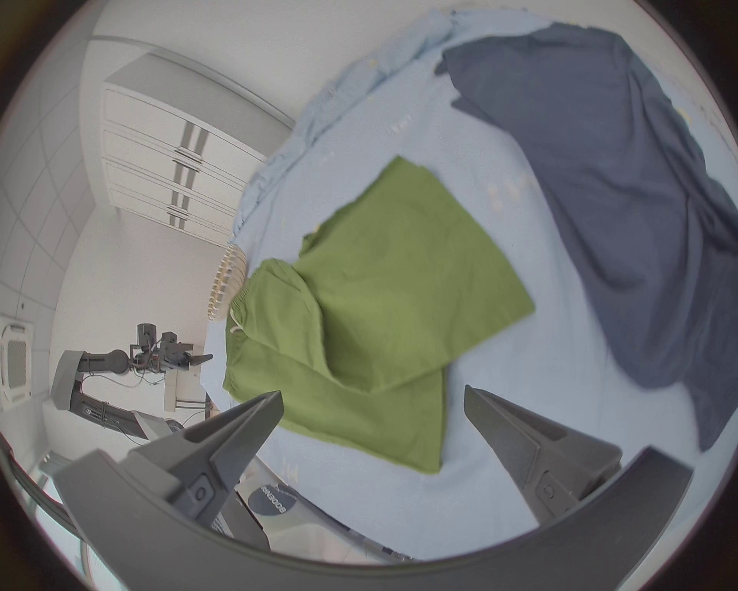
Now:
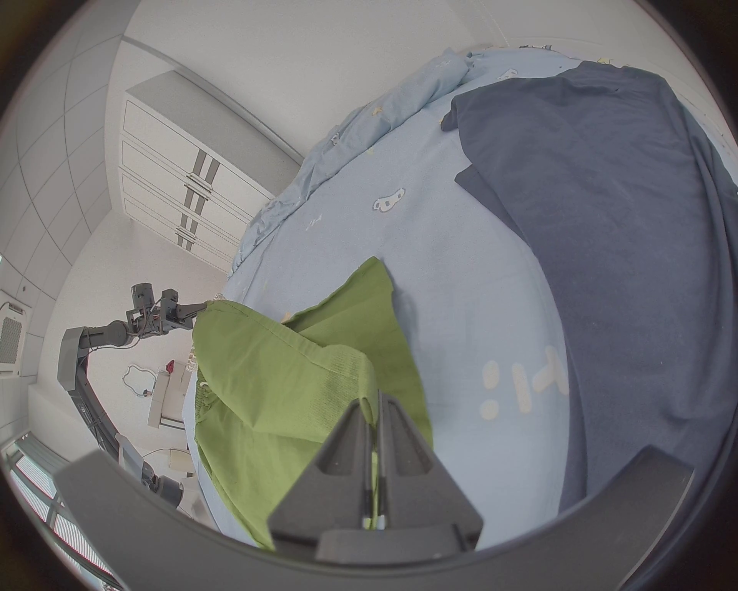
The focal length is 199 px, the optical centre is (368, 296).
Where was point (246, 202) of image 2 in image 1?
[239, 168]
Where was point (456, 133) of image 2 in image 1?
[447, 75]
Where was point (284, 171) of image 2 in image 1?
[275, 133]
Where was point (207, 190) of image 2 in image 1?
[197, 162]
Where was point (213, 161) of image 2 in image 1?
[202, 130]
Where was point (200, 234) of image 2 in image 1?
[193, 209]
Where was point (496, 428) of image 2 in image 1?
[504, 211]
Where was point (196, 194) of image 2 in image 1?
[186, 167]
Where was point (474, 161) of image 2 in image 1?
[463, 92]
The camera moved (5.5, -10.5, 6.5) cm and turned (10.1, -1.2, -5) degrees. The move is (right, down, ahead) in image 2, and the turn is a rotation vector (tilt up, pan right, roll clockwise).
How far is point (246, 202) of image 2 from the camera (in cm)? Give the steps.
Same point in image 1: (239, 168)
Lens distortion: too large to triangulate
Estimated depth ≈ 127.9 cm
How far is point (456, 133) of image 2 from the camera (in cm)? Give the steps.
Same point in image 1: (447, 75)
Lens distortion: too large to triangulate
Estimated depth ≈ 22.7 cm
